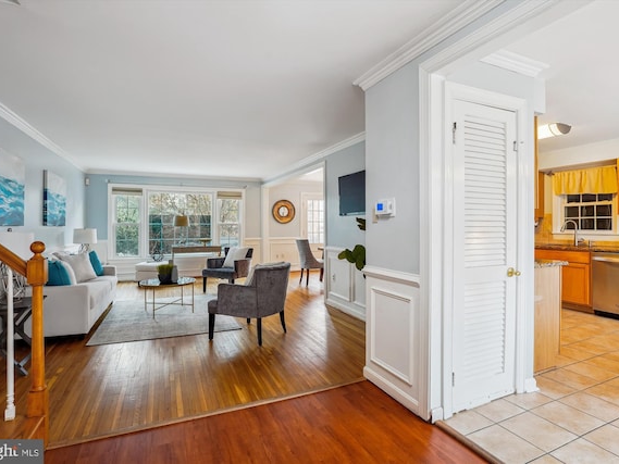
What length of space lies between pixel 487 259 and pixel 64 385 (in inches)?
126

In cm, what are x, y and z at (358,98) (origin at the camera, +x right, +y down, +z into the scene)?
(45, -123, 322)

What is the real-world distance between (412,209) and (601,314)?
420 cm

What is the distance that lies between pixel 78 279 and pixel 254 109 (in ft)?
10.6

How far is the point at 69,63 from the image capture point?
2.56 metres

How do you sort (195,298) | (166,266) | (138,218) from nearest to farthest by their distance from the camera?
(166,266)
(195,298)
(138,218)

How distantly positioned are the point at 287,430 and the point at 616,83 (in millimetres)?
3682

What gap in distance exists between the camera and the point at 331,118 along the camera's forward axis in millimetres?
3839

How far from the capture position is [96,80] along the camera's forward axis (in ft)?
9.39

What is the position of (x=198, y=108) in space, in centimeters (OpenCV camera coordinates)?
(-111, -124, 353)

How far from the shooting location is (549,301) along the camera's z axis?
2.84 m

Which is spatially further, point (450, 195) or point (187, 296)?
point (187, 296)

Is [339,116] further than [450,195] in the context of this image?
Yes

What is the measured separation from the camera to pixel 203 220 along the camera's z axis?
830 cm

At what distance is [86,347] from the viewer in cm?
352

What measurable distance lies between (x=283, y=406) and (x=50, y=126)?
164 inches

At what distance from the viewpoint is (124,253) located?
7.66 metres

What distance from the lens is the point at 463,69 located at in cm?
226

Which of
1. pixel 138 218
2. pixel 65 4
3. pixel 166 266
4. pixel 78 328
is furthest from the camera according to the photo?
pixel 138 218

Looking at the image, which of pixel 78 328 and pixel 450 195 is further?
pixel 78 328

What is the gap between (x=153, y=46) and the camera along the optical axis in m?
2.30

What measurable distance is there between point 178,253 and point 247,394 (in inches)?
230

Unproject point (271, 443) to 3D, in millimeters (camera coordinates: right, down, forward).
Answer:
(-212, 1192, 1978)
